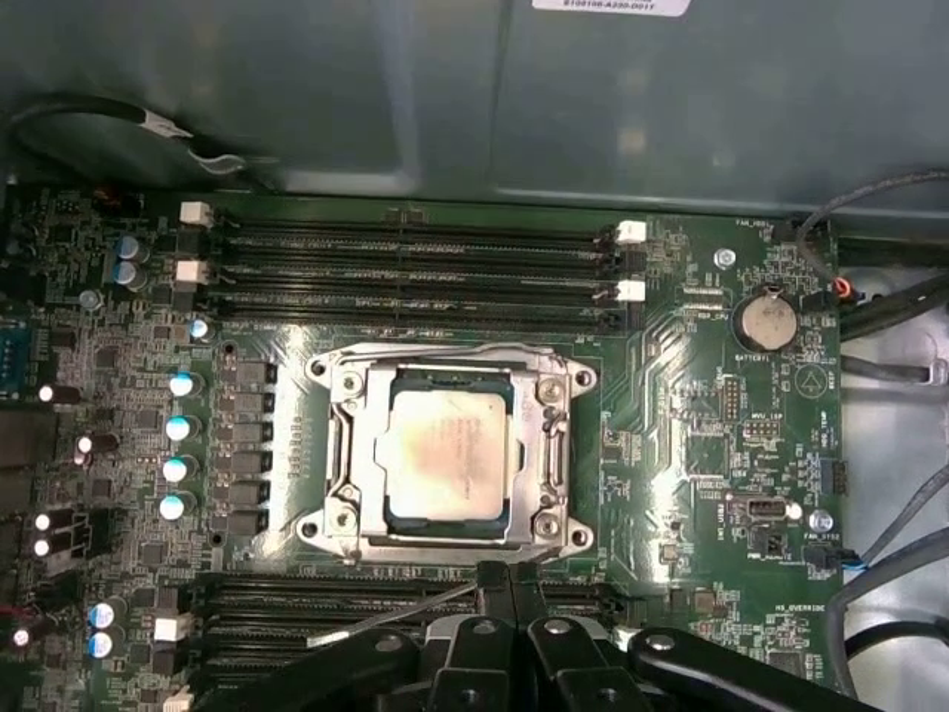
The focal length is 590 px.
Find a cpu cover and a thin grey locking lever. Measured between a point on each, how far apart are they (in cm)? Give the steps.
Cpu cover: at (556, 445), depth ≈ 20.3 cm
Thin grey locking lever: at (409, 613), depth ≈ 19.4 cm
Difference across the image ≈ 7.3 cm
Depth difference = 20.3 − 19.4 = 0.9 cm
Straight-line distance = √(difference across the image² + depth difference²) = √(7.3² + 0.9²) = 7.4 cm
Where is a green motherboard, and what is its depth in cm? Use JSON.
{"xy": [712, 445], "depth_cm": 21.1}
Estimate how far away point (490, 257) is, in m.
0.210
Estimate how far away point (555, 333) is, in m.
0.211
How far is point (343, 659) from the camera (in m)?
0.099
